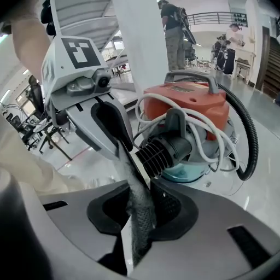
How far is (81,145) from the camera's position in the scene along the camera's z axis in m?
0.85

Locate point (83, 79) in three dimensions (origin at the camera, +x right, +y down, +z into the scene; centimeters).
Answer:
(-8.2, -8.6, 9.1)

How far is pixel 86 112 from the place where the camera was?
9.8 centimetres

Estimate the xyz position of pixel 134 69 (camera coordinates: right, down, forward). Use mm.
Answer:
(-53, -577, 555)

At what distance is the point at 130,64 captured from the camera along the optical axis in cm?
54.0

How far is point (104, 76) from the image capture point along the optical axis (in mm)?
104

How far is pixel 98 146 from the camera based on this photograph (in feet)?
0.34

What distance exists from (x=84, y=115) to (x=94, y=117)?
15 millimetres

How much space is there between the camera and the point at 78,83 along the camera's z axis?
0.09 m

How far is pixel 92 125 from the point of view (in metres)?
0.10

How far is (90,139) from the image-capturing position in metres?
0.10
